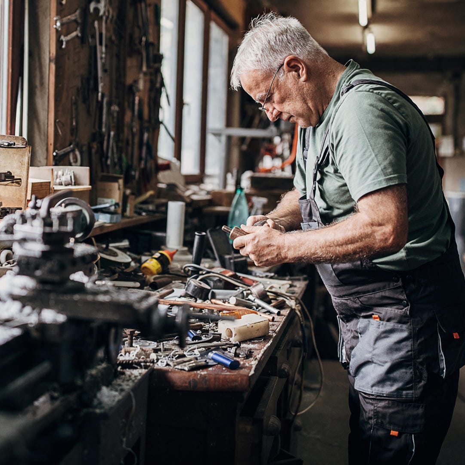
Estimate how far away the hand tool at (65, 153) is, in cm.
292.8
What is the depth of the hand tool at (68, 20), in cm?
280.5
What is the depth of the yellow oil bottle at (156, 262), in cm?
268.6
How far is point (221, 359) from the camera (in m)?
1.521
